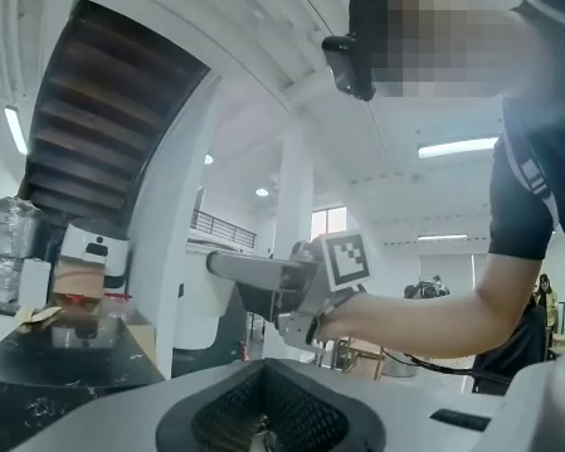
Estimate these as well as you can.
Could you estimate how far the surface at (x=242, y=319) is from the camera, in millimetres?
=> 1348 millimetres
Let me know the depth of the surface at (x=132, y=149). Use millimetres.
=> 1530 millimetres
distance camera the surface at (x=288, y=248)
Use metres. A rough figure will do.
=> 1.42 metres
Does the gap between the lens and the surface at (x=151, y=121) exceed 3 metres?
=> no
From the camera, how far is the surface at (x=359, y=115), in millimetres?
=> 1910 millimetres
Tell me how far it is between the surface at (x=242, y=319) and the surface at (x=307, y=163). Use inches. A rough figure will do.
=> 58 inches
